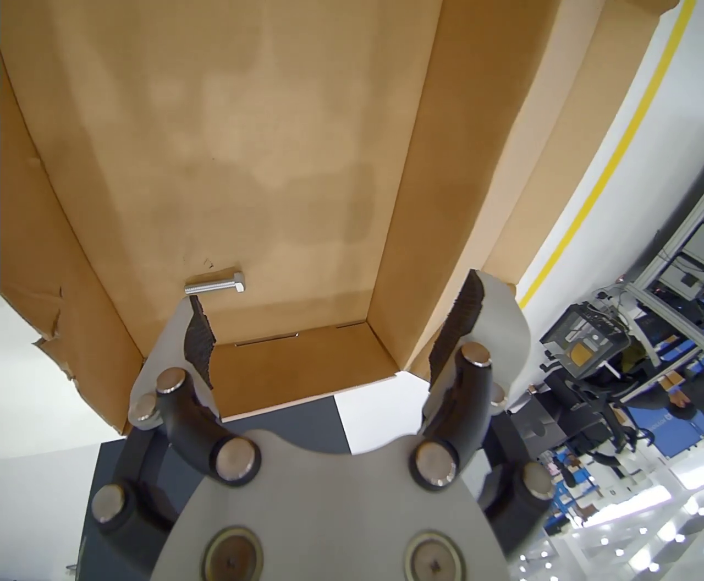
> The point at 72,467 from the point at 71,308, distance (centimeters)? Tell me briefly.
Best guess: 225 centimeters.
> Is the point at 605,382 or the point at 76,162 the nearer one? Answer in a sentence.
The nearer one is the point at 76,162.
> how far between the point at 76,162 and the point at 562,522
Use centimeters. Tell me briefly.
Estimated: 648 centimeters.
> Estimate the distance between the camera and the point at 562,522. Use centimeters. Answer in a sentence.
Its depth is about 371 centimeters.
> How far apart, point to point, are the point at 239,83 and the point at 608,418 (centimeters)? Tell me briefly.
~373 centimeters
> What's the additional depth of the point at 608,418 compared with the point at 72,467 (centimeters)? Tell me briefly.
80 centimeters more distance.
